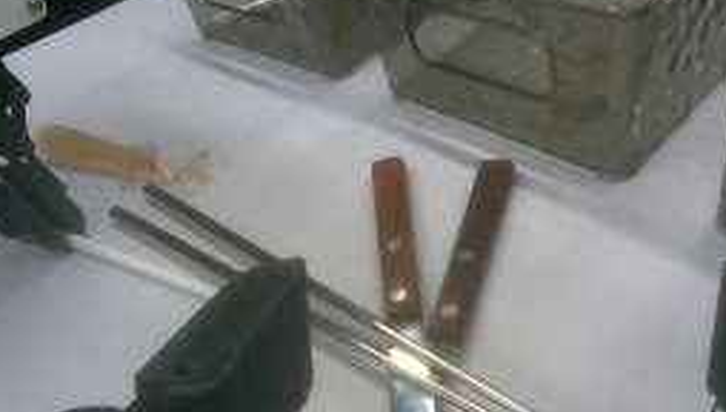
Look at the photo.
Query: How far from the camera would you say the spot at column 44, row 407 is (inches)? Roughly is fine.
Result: 10 inches
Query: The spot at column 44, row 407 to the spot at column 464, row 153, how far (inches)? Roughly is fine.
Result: 8 inches
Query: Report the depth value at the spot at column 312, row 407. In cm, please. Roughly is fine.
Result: 22 centimeters
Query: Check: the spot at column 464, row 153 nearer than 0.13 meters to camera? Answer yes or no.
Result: no
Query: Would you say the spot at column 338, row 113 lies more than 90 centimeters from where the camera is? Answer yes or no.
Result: no
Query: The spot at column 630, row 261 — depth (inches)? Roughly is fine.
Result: 9 inches
